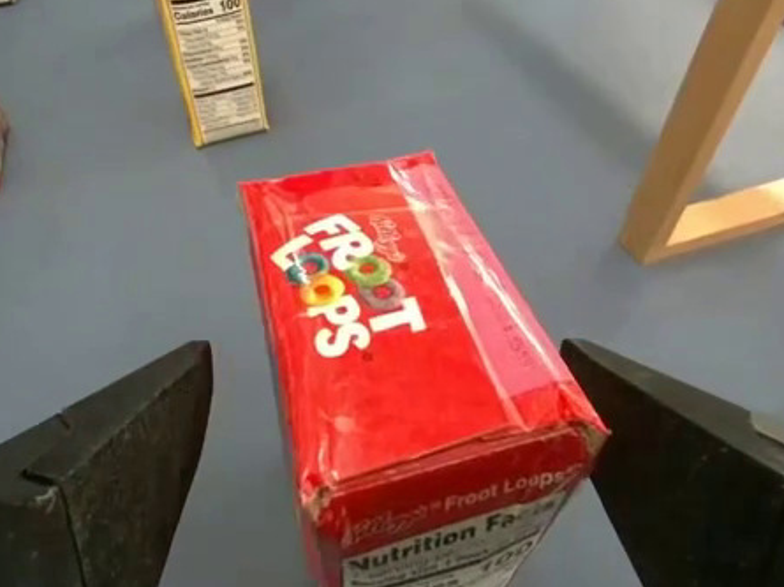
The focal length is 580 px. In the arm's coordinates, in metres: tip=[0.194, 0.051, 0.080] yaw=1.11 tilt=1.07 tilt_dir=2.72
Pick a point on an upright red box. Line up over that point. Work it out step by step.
Upright red box: pixel (404, 348)
Where the gripper would land: (400, 372)
Offset right in the image: about 0.000 m
Offset up in the image: about -0.013 m (as if seen from straight overhead; perspective puts the point's pixel above the landing spot)
Image right, in the arm's axes = (cos(yaw), sin(yaw)) = (cos(1.11), sin(1.11)) = (0.445, 0.896)
Image up, in the arm's axes = (-sin(yaw), cos(yaw)) = (-0.896, 0.445)
Move = offset right * image right + offset up * image up = 0.000 * (0.445, 0.896) + (-0.013) * (-0.896, 0.445) = (0.012, -0.006) m
Goal = tip + move = (0.194, 0.051) + (0.012, -0.006) = (0.206, 0.045) m
Distance to move = sqrt(0.012^2 + (-0.006)^2) = 0.013 m
Lined up to begin with (within 0.02 m)? 0.013 < 0.02, so yes
